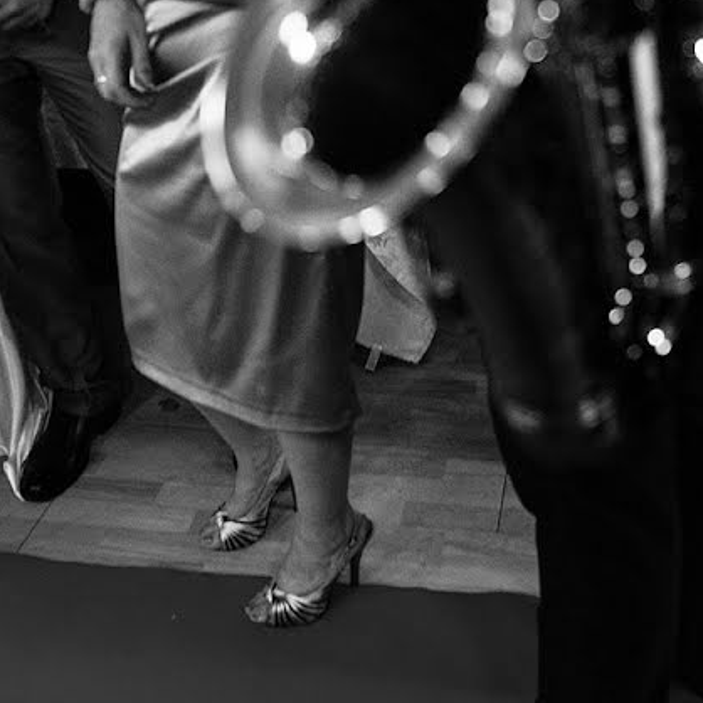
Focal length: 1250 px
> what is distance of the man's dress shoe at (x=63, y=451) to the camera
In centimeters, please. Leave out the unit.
237.7
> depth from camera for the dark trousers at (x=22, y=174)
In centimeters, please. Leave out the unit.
229.8
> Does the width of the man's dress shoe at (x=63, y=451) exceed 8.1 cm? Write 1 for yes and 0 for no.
1
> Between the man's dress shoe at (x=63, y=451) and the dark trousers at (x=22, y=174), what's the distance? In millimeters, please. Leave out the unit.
534
